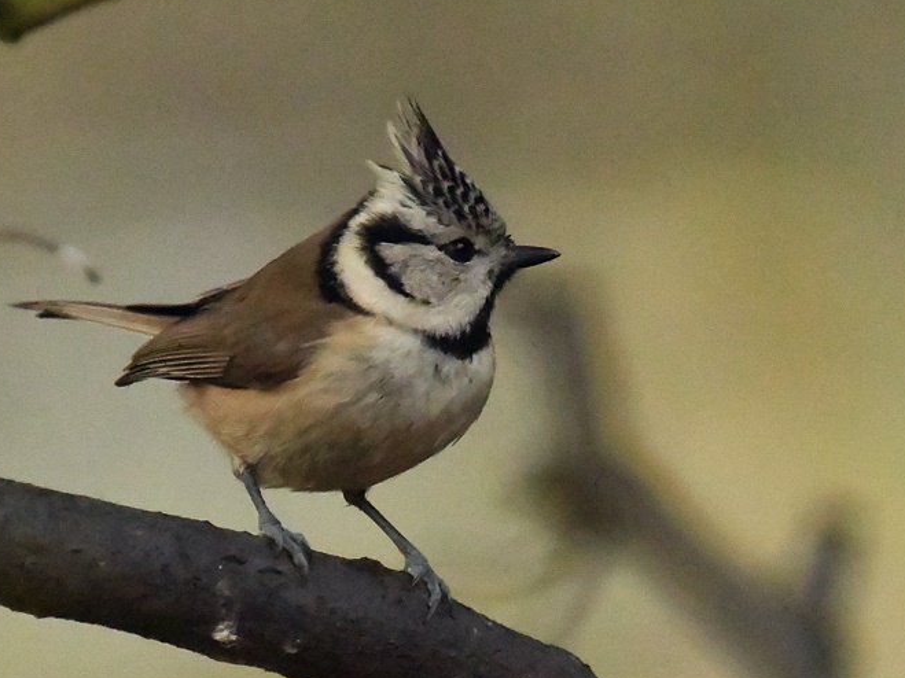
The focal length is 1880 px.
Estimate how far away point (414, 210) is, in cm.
37.9
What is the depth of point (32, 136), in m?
0.423
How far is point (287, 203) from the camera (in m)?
0.431
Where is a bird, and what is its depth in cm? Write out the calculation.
Location: (345, 339)
Endpoints: (219, 441), (500, 217)
Size in pixels = sqrt((500 - 219)^2 + (441 - 217)^2) = 359 px
True size: about 7.2 cm
Depth = focal length * true size / size in pixels = 1880 * 7.2 / 359 = 37.7 cm
